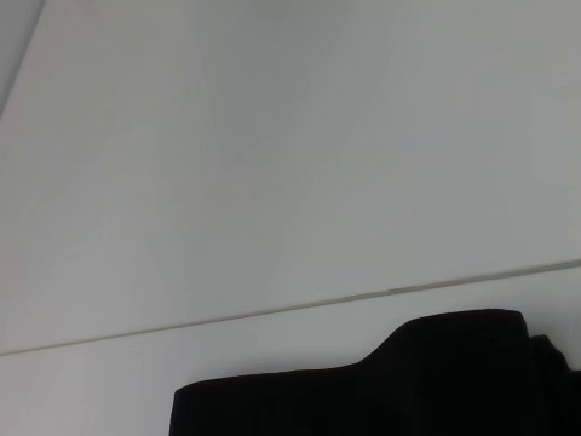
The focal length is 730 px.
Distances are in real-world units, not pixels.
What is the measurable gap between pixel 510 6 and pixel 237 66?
24.2 centimetres

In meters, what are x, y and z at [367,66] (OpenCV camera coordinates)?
(0.055, -0.110, 0.534)

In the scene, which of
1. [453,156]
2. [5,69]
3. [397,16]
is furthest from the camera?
[5,69]

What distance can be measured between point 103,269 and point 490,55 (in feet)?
1.140

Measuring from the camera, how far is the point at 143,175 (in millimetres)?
644

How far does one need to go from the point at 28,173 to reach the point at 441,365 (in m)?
0.558

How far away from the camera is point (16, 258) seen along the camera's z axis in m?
0.708

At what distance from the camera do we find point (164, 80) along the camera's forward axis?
70.0cm

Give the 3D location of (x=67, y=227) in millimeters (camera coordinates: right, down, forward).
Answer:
(-208, 8, 679)

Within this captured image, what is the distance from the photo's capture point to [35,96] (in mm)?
858

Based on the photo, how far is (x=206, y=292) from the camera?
521mm

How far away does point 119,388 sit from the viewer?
1.732 ft

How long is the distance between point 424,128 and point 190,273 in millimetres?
199

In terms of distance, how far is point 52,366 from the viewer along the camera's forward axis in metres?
0.589

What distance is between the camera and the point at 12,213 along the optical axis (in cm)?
75.6

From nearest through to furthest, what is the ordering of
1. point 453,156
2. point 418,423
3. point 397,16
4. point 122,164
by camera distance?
point 418,423 → point 453,156 → point 397,16 → point 122,164

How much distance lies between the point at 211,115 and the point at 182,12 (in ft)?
0.563

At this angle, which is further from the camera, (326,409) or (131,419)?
(131,419)

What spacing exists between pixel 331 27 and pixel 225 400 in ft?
0.994

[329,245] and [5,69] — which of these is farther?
[5,69]

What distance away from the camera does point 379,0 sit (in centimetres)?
56.1

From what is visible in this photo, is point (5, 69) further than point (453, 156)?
Yes

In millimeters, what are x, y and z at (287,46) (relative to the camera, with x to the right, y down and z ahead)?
(-3, -141, 605)
